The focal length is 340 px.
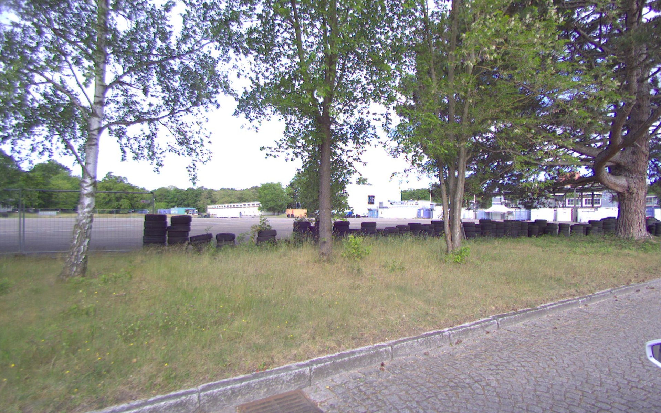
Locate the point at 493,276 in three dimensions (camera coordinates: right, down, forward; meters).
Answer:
(3.04, 1.24, 6.42)

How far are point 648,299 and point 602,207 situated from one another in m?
75.0

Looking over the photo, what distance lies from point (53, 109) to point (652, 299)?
11.6 metres

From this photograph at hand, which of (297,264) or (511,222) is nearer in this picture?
(297,264)

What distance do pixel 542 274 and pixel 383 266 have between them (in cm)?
319

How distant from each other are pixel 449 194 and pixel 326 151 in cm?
368

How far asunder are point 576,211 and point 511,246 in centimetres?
7431

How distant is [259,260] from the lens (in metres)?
7.85

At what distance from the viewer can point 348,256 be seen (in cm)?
815

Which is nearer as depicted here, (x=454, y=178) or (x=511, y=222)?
(x=454, y=178)

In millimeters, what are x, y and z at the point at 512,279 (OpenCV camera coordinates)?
(3375, 1273, 6392)

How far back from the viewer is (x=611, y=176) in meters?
14.6

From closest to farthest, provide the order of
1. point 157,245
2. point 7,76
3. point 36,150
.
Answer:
point 7,76 → point 36,150 → point 157,245

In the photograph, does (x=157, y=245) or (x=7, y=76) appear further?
(x=157, y=245)

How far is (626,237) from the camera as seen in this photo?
14.4 meters

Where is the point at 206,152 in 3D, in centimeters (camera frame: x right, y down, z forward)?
(-313, -134, 839)

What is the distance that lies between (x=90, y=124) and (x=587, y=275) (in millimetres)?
10263

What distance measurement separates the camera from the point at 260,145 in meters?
7.49

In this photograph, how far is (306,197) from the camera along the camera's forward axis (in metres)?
12.0

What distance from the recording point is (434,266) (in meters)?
7.43

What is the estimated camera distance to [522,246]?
35.8ft

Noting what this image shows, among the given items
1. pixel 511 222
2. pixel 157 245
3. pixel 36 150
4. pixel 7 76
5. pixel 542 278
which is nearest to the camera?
pixel 7 76

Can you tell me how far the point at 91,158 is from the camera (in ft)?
20.0
